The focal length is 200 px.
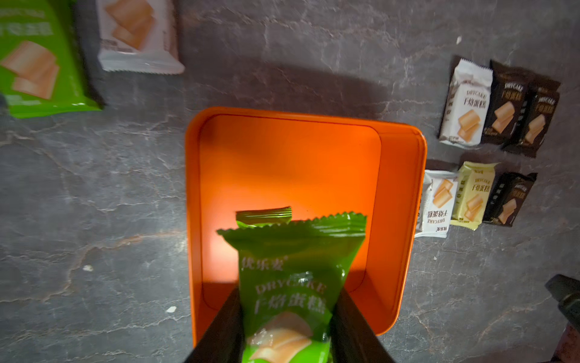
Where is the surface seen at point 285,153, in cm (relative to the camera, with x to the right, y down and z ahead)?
(-0.2, -2.4, 19.8)

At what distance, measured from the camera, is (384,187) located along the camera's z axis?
22.2 centimetres

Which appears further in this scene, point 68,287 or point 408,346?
point 408,346

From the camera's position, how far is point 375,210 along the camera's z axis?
0.766 feet

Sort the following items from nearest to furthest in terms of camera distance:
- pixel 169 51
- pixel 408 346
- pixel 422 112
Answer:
pixel 169 51
pixel 422 112
pixel 408 346

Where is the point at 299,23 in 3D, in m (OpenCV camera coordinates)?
(0.010, -0.131, 0.182)

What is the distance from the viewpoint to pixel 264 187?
199mm

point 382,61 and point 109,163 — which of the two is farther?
point 382,61

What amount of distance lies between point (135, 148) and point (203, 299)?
0.148 metres

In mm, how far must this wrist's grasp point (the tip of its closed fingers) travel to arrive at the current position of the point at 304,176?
126

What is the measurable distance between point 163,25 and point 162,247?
0.171 meters

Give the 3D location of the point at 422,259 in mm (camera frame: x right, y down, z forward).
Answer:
(182, 101, 275)

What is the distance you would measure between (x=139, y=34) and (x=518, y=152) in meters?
0.435

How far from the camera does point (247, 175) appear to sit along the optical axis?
0.193 metres

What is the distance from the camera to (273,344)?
0.076 m

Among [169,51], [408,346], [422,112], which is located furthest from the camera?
[408,346]

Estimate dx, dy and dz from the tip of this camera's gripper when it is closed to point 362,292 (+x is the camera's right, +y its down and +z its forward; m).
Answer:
(0.089, 0.075, 0.147)

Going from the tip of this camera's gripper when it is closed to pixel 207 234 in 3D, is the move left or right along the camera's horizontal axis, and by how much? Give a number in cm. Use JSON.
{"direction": "left", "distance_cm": 7.7}

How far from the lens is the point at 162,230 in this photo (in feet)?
0.611

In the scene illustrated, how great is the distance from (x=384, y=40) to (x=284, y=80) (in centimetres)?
11.1

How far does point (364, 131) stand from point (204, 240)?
0.626ft

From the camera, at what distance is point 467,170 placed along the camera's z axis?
248 millimetres

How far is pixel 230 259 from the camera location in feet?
0.671

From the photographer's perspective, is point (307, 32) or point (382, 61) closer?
point (307, 32)

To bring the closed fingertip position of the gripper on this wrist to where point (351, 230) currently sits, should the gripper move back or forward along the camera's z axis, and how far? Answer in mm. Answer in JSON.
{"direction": "back", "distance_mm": 18}

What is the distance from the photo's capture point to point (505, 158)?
0.277 m

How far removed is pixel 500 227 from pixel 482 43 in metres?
0.241
